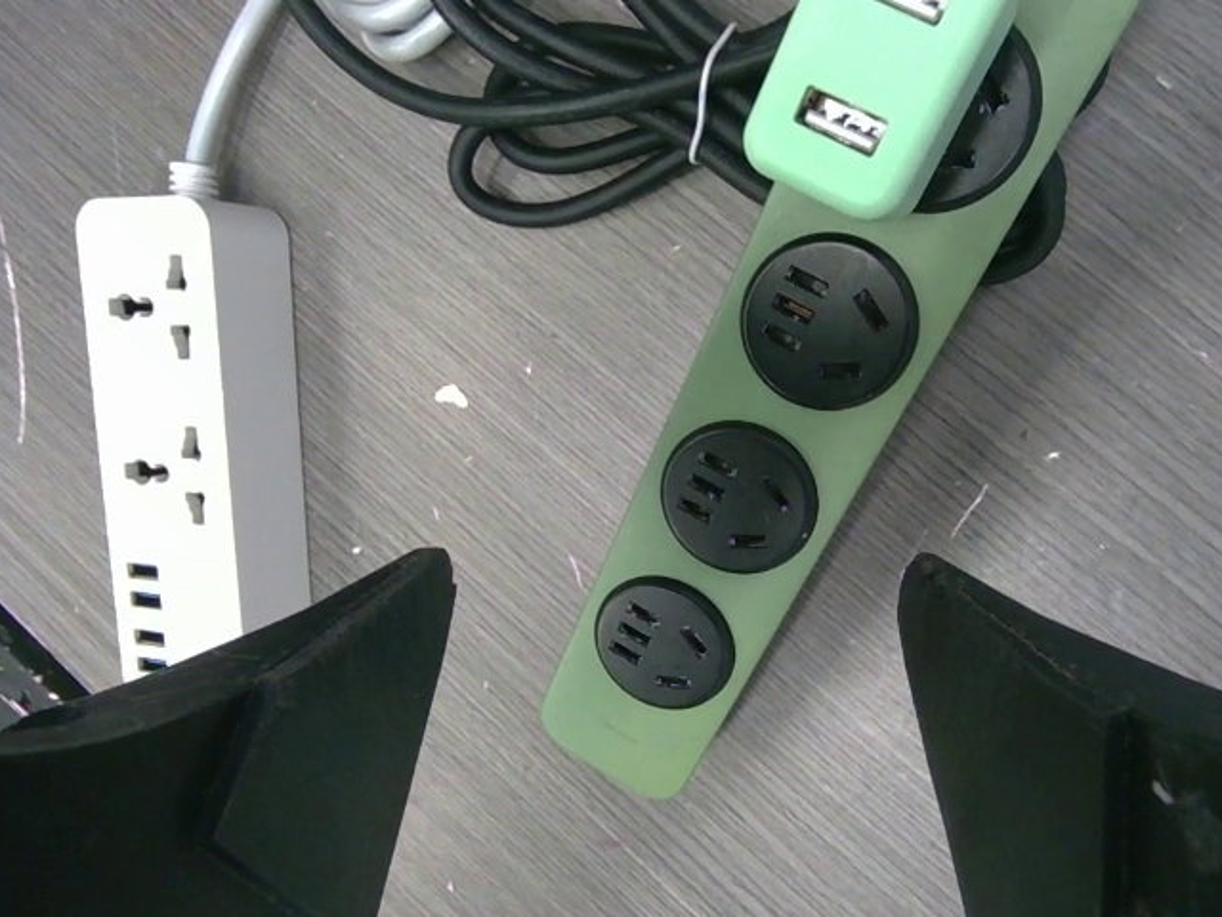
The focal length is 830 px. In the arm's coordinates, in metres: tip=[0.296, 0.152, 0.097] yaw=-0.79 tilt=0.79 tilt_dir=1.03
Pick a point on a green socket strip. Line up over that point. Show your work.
Green socket strip: pixel (680, 612)
Spot straight below the gripper: (713, 527)
Gap right in the image: about -0.010 m
Gap up in the image: about -0.023 m
Image right, in the arm's axes = (cos(yaw), sin(yaw)) = (cos(-0.79), sin(-0.79)) = (0.704, -0.710)
Image up, in the arm's axes = (-sin(yaw), cos(yaw)) = (0.710, 0.704)
Move = gap right * image right + gap up * image up = -0.010 * (0.704, -0.710) + (-0.023) * (0.710, 0.704) = (-0.023, -0.009) m
New position = tip + move = (0.296, 0.152) + (-0.023, -0.009) = (0.273, 0.143) m
Distance to move = sqrt((-0.023)^2 + (-0.009)^2) = 0.025 m
Lined up before moving (within 0.02 m)? 0.025 >= 0.02, so no
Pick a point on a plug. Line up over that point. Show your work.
Plug: pixel (883, 62)
Spot straight below the gripper: (713, 527)
Gap right in the image: about 0.035 m
Gap up in the image: about 0.077 m
Image right, in the arm's axes = (cos(yaw), sin(yaw)) = (cos(-0.79), sin(-0.79)) = (0.704, -0.710)
Image up, in the arm's axes = (-sin(yaw), cos(yaw)) = (0.710, 0.704)
Move = gap right * image right + gap up * image up = 0.035 * (0.704, -0.710) + 0.077 * (0.710, 0.704) = (0.079, 0.029) m
New position = tip + move = (0.296, 0.152) + (0.079, 0.029) = (0.375, 0.181) m
Distance to move = sqrt(0.079^2 + 0.029^2) = 0.084 m
Lined up before moving (within 0.02 m)? 0.084 >= 0.02, so no
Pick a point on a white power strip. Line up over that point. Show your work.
White power strip: pixel (186, 258)
Spot straight below the gripper: (713, 527)
Gap right in the image: about -0.155 m
Gap up in the image: about 0.066 m
Image right, in the arm's axes = (cos(yaw), sin(yaw)) = (cos(-0.79), sin(-0.79)) = (0.704, -0.710)
Image up, in the arm's axes = (-sin(yaw), cos(yaw)) = (0.710, 0.704)
Move = gap right * image right + gap up * image up = -0.155 * (0.704, -0.710) + 0.066 * (0.710, 0.704) = (-0.062, 0.157) m
New position = tip + move = (0.296, 0.152) + (-0.062, 0.157) = (0.234, 0.309) m
Distance to move = sqrt((-0.062)^2 + 0.157^2) = 0.169 m
Lined up before moving (within 0.02 m)? 0.169 >= 0.02, so no
